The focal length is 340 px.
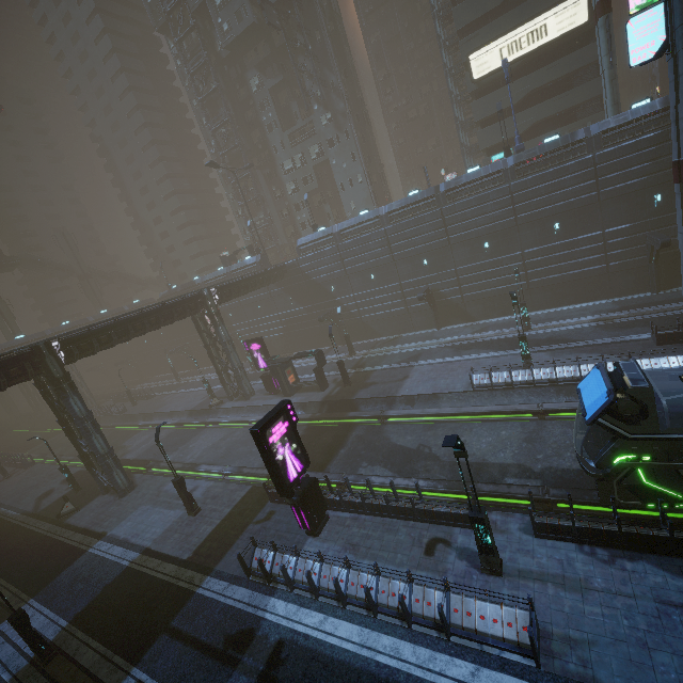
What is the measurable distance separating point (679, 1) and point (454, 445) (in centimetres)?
2089

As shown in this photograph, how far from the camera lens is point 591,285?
30062 mm

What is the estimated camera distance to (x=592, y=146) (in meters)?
26.8

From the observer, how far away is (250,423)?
3198 cm

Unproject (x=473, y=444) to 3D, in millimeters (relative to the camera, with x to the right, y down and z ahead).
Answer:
(7496, 5857, 19422)

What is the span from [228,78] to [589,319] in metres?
58.8

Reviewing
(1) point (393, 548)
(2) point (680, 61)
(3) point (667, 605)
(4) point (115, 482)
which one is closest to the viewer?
(3) point (667, 605)

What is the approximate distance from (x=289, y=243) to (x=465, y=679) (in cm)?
5699

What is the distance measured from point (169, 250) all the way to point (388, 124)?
52.6 metres

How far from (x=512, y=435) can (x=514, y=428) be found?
0.72 m

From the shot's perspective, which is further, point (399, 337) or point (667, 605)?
point (399, 337)

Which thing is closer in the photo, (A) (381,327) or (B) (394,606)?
(B) (394,606)

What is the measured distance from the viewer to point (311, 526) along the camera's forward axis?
49.2 ft

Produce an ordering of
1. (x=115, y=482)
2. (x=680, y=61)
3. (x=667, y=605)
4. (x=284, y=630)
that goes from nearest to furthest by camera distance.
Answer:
(x=667, y=605), (x=284, y=630), (x=680, y=61), (x=115, y=482)

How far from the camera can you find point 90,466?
25203 mm

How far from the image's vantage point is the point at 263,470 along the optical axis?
2270cm

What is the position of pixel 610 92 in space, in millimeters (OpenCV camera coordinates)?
(21181, -19588, 26844)

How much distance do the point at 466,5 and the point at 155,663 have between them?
5517 cm

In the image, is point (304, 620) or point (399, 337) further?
point (399, 337)

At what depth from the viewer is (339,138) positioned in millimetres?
48250

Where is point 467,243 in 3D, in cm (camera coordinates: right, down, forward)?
(1229, -949, 3319)

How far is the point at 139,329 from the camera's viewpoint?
27.0 m

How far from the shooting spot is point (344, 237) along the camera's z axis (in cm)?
3906
